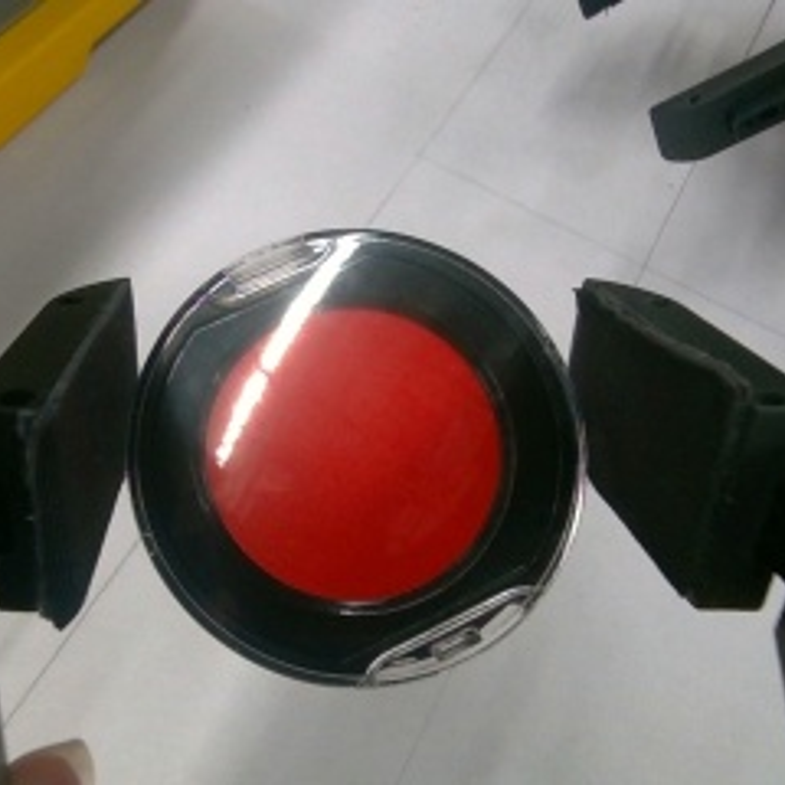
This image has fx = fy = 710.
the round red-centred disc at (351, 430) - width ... 1.4 inches
